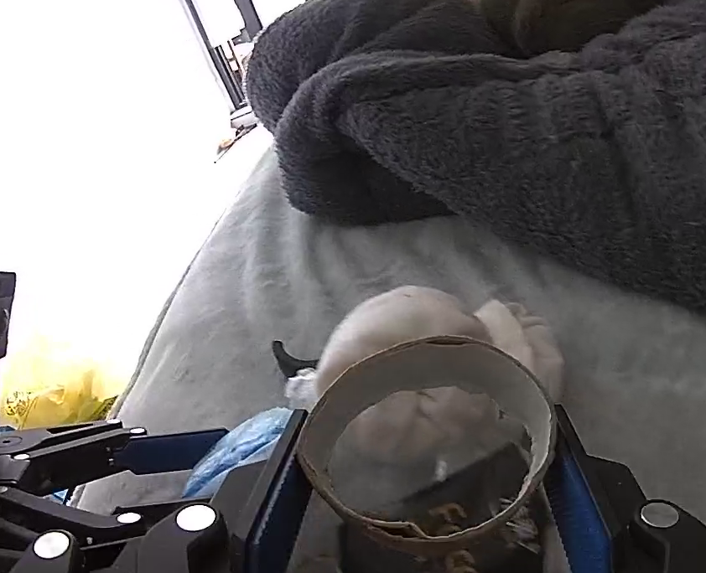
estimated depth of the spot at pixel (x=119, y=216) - 158.0cm
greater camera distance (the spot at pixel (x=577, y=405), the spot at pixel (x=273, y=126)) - the spot at pixel (x=273, y=126)
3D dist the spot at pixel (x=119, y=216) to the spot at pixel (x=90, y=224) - 14.6cm
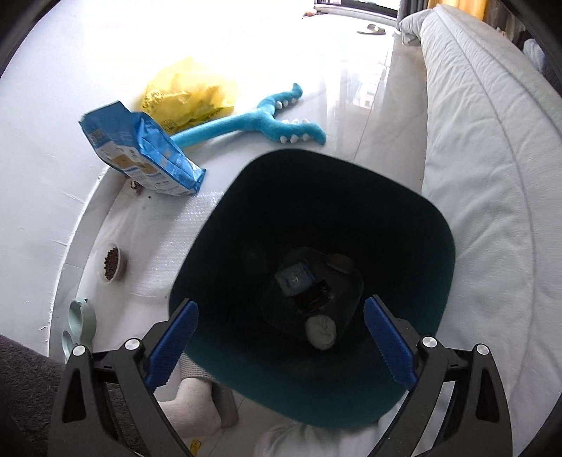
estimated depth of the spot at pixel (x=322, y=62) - 68.6cm
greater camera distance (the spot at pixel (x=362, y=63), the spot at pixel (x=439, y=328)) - the spot at pixel (x=362, y=63)
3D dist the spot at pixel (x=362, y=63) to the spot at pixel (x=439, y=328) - 102.3cm
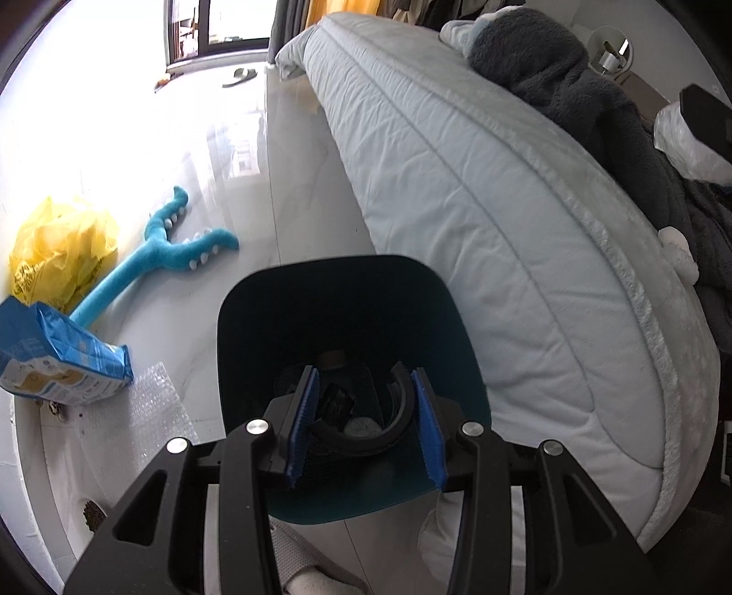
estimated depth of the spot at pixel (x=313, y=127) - 86.0cm
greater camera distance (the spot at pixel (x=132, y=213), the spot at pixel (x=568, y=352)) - the spot at pixel (x=132, y=213)
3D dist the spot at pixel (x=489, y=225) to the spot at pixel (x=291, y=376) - 38.5cm
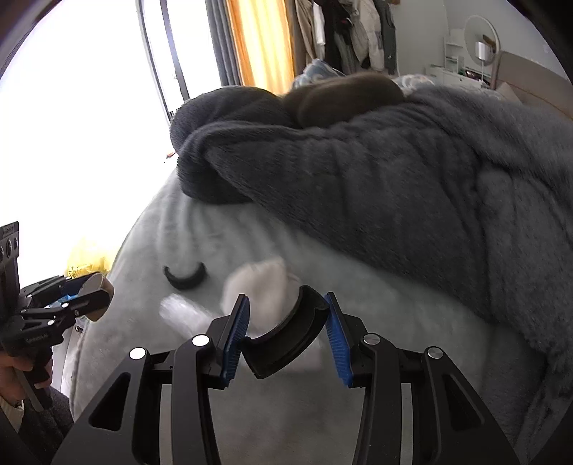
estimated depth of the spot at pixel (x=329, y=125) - 31.0cm
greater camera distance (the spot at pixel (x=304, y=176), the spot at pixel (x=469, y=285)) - the spot at pixel (x=304, y=176)
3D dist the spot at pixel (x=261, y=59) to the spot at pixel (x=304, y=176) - 176.4cm
